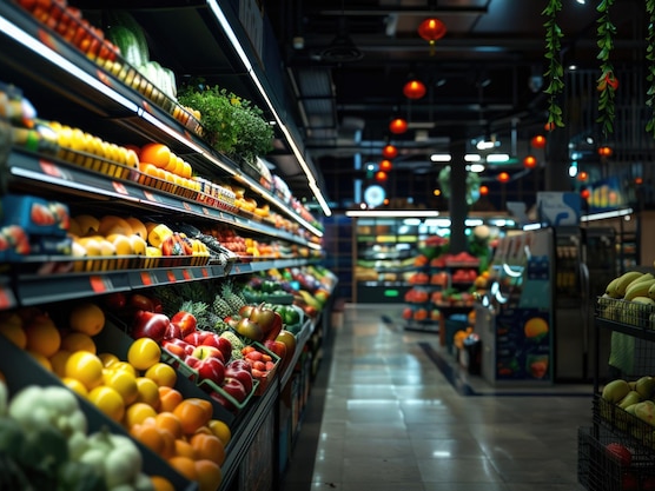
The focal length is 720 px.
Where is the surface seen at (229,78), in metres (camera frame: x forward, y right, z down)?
(4.73, -0.65, -1.10)

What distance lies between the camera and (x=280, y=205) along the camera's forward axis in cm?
750

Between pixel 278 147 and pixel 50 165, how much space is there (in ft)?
18.7

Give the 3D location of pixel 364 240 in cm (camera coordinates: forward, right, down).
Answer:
(2410, 125, -16)

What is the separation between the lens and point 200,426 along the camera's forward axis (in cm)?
237

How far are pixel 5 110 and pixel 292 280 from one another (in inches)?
322

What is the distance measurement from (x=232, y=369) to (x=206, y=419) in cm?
83

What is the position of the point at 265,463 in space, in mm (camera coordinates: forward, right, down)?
(3748, -323, 1140)

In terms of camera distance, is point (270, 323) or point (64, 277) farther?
point (270, 323)

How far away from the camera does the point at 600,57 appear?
140 inches

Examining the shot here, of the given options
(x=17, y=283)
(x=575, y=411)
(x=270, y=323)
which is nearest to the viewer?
(x=17, y=283)

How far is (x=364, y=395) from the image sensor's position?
7.94m

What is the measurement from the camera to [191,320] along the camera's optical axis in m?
3.53

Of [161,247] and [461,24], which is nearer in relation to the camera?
[161,247]

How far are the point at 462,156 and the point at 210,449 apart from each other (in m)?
13.7

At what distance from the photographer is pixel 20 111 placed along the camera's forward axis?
67.9 inches

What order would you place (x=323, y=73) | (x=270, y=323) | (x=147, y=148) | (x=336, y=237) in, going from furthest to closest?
(x=336, y=237) > (x=323, y=73) > (x=270, y=323) > (x=147, y=148)

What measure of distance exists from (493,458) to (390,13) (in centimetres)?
516

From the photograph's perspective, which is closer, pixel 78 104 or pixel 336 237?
pixel 78 104

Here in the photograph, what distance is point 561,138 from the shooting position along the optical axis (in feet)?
43.2

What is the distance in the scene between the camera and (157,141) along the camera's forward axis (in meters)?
3.70

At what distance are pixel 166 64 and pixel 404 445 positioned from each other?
133 inches

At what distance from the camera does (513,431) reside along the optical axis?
6.19 m
